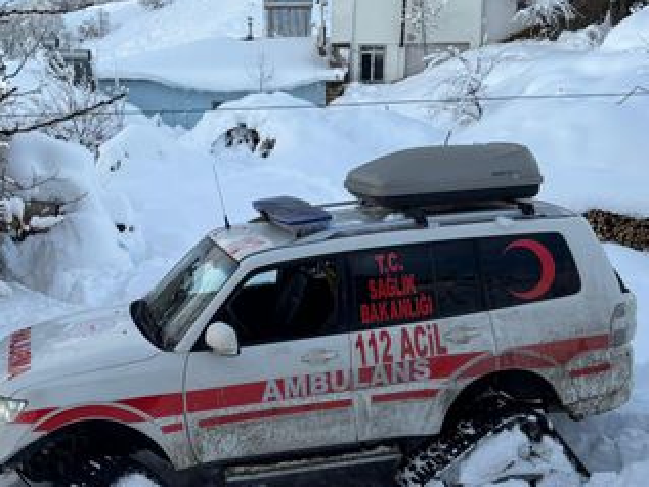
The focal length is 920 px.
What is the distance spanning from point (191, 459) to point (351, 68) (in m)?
36.2

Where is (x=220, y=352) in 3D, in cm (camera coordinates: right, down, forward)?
(-67, 70, 585)

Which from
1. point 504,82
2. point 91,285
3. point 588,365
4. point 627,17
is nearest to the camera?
point 588,365

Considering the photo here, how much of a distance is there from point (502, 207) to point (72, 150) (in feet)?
27.9

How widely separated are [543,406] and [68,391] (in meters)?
3.21

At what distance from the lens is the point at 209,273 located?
642 cm

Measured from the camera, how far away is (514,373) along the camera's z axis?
6.50 meters

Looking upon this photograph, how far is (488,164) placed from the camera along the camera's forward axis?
6.73 m

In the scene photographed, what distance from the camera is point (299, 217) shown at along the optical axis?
6409 mm

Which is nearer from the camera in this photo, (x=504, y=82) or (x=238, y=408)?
(x=238, y=408)

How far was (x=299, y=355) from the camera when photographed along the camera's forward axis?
6015mm

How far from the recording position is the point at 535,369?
6469 millimetres

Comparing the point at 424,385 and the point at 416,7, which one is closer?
the point at 424,385

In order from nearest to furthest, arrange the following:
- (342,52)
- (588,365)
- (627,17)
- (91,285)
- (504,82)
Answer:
(588,365)
(91,285)
(504,82)
(627,17)
(342,52)

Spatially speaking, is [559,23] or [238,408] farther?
[559,23]

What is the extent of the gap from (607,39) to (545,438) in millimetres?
26689

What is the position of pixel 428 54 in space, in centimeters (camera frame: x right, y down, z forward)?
(419, -769, 3866)

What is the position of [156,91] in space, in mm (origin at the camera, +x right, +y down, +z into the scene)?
(-7631, -6924, 41717)

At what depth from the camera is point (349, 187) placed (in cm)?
704

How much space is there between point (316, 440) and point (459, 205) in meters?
1.97

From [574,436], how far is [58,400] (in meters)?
3.91

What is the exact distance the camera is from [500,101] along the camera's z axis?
24.9 m

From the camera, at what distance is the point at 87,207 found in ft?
44.0
